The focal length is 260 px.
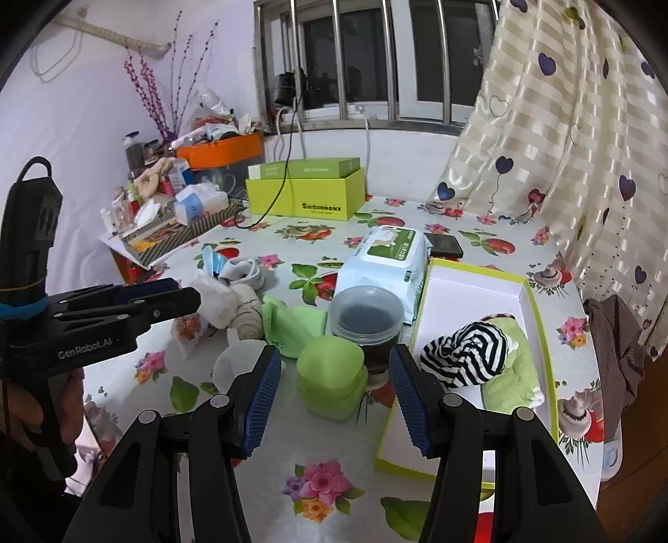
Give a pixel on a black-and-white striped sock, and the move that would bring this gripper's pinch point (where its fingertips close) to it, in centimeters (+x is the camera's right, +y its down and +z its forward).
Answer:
(464,355), offset (11.6, 2.7, 7.3)

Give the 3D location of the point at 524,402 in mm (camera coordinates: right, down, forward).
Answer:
(162, 100, 156)

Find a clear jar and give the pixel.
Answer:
[368,322]

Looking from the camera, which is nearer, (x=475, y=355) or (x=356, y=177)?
(x=475, y=355)

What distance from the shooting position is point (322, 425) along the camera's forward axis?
0.201 meters

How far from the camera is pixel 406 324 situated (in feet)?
0.925

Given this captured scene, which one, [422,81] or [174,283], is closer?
[174,283]

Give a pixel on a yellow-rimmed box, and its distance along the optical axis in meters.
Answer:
(535, 319), 0.239 meters

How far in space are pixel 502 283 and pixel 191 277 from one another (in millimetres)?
507

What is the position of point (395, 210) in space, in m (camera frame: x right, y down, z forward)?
(0.153, -0.180, 0.600)

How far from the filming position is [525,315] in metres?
0.271

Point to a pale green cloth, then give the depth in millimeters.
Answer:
[514,376], 177 millimeters

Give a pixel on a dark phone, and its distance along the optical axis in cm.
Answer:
(445,244), 43.0 cm

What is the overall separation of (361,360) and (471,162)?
1.756 feet

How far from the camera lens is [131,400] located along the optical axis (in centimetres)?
20.7

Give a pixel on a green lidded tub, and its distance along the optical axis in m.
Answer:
[332, 372], 0.179 m

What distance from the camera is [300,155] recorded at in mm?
713

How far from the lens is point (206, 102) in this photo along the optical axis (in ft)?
1.958

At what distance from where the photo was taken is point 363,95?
1.965 feet

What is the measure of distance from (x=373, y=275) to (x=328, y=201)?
1.030 feet

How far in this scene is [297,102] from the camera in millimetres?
628

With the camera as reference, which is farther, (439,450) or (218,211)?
(218,211)

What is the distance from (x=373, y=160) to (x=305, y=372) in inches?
24.00
